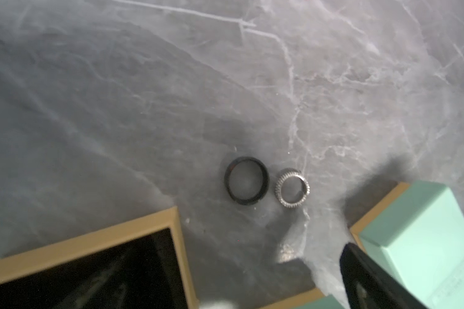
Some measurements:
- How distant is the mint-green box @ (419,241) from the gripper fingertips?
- roughly 8.4 cm
